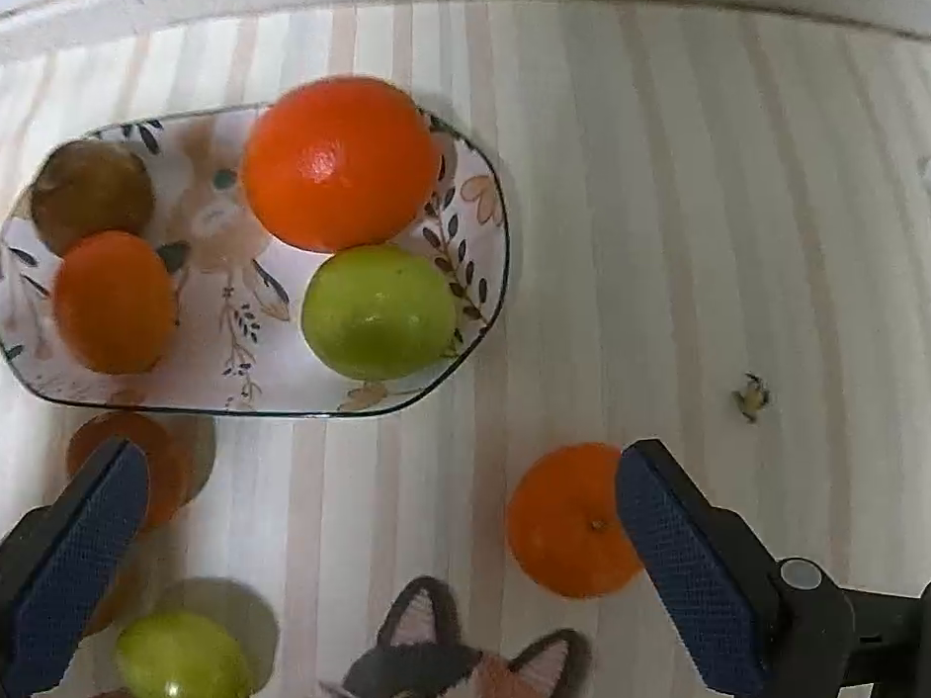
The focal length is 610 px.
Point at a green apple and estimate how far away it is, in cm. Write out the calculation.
Pixel: (380, 311)
Edge pixels: (300, 322), (458, 304)
Span in the image = sqrt((458 - 300)**2 + (322 - 304)**2) = 159 px
Real span ~ 6.3 cm
Depth = focal length * real span / span in the image = 610 * 6.3 / 159 = 24.2 cm
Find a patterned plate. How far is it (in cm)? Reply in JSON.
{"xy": [18, 316], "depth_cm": 29.6}
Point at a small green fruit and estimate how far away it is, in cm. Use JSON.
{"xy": [183, 667], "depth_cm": 20.0}
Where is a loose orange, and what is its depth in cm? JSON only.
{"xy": [573, 519], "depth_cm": 20.3}
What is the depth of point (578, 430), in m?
0.257
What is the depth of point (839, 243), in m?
0.264
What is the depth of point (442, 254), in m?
0.285
